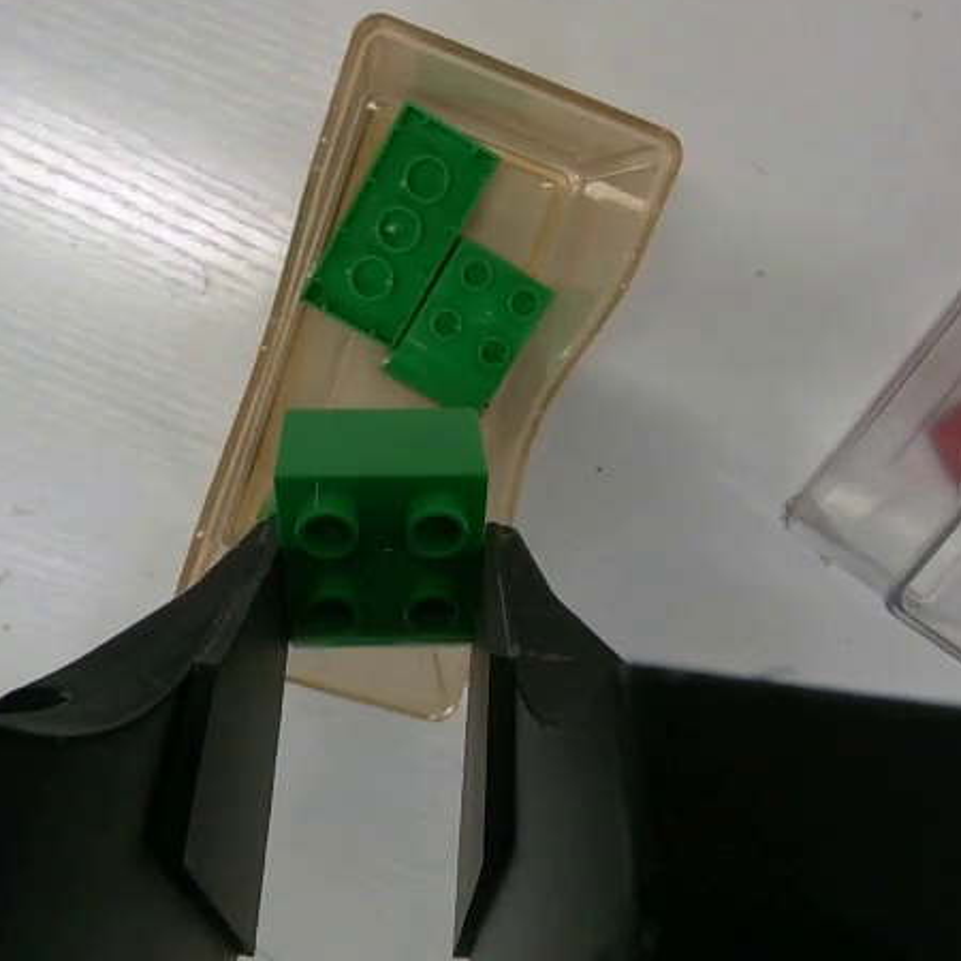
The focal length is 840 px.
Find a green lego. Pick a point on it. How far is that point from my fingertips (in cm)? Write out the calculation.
Where the fingertips would meet: at (358, 550), depth ≈ 14.9 cm
Green lego: at (381, 496), depth ≈ 13.1 cm
Forward = object depth − fingertip depth = 13.1 − 14.9 = -1.8 cm
Right of the fingertips ≈ 0.4 cm
Down from the fingertips ≈ -1.0 cm
Distance = √(forward² + right² + down²) = √((-1.8)² + 0.4² + (-1.0)²) = 2.1 cm
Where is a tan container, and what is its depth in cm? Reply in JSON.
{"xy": [573, 203], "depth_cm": 25.5}
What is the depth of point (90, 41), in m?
0.236
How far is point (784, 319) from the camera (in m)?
0.269
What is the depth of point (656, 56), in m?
0.246
